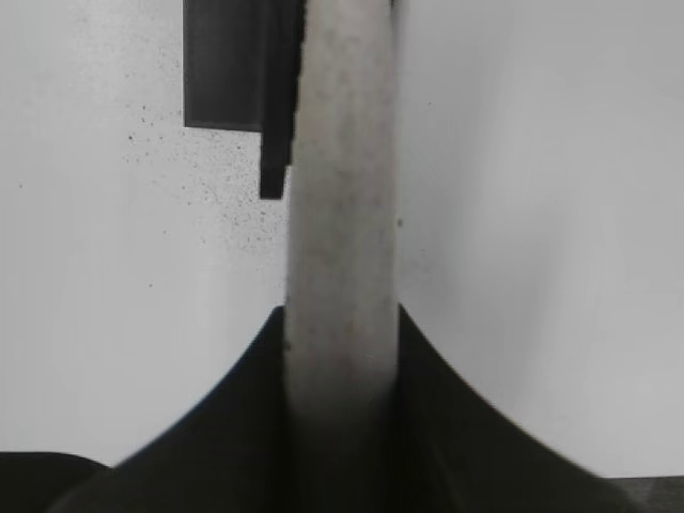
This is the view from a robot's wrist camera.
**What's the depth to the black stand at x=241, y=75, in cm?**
20.4

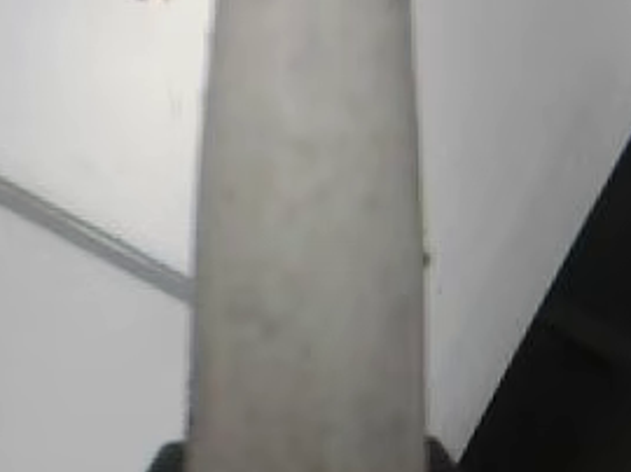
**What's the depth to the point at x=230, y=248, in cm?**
8.8

